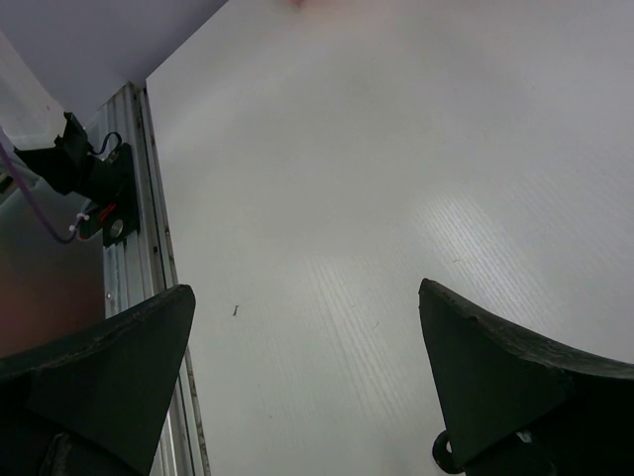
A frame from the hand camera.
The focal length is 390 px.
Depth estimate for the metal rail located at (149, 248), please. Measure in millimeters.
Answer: 535 millimeters
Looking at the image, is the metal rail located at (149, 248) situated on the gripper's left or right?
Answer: left
